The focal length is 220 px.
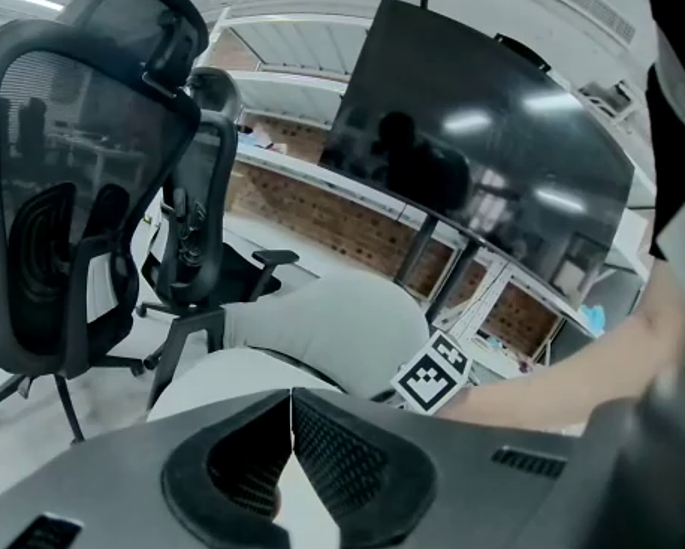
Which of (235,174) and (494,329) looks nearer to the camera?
(235,174)

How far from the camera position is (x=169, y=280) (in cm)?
65.4

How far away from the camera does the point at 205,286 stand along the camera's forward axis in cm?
67.6

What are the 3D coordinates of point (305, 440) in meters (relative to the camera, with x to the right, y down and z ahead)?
(-0.014, 0.078, 0.090)

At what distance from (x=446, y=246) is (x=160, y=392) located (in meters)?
1.76

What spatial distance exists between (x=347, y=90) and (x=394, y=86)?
0.492 ft

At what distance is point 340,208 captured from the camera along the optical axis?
67.04 inches

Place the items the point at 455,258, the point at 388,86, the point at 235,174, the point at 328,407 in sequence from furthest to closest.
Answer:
the point at 455,258, the point at 235,174, the point at 388,86, the point at 328,407

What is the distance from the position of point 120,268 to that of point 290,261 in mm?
618

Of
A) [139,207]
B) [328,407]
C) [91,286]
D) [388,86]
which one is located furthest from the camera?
[388,86]

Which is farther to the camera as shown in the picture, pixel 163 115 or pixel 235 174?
pixel 235 174

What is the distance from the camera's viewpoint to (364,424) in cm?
7.3

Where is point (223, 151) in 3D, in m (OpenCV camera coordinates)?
(-0.291, -0.324, 0.490)

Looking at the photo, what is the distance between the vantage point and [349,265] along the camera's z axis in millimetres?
1463

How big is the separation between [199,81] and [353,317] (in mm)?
809

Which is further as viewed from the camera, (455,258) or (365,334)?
(455,258)

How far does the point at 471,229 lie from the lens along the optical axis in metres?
0.74

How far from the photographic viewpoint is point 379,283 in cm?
54.3

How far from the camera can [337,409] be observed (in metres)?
0.08

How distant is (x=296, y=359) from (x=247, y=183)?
1.73 metres

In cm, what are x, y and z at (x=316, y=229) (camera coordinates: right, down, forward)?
(-19.9, -35.5, 176.2)

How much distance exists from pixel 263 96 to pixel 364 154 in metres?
1.11

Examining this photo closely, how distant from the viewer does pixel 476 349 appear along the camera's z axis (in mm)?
1087
